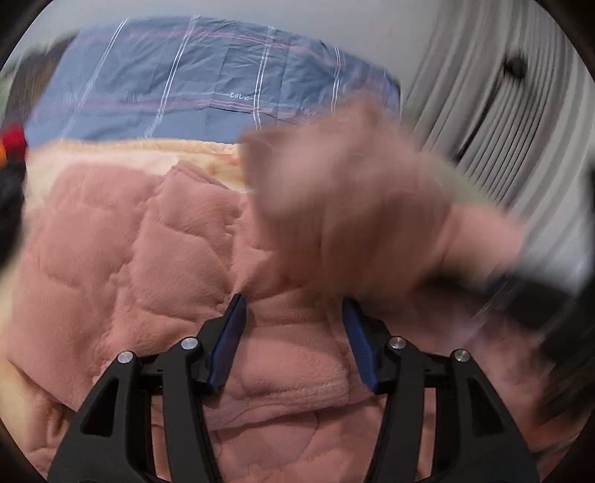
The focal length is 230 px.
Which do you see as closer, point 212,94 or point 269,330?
point 269,330

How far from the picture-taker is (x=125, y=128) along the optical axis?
44.7 cm

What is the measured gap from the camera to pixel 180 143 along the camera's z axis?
14.83 inches

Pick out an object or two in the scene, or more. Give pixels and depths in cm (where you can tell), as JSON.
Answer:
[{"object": "pink quilted jacket", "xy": [122, 253]}, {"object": "blue plaid sheet", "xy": [231, 88], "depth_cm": 59.4}]

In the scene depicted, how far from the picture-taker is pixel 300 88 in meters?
0.69

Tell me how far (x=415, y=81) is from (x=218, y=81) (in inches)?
44.88

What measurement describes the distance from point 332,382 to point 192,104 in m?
0.73

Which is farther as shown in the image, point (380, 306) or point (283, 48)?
point (283, 48)

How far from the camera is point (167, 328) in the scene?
0.09 meters

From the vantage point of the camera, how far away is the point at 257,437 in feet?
0.25

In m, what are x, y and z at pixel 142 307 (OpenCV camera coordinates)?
(-0.070, 0.030, 0.087)

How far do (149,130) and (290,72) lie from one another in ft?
1.72

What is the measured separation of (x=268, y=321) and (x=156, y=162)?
34.0cm

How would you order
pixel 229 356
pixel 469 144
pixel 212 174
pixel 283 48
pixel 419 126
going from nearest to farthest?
1. pixel 229 356
2. pixel 212 174
3. pixel 283 48
4. pixel 469 144
5. pixel 419 126

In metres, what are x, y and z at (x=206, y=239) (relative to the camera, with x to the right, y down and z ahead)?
(-0.050, -0.002, 0.126)

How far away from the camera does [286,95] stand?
26.37 inches

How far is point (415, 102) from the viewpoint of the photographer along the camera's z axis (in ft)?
3.33

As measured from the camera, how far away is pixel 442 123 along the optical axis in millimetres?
895
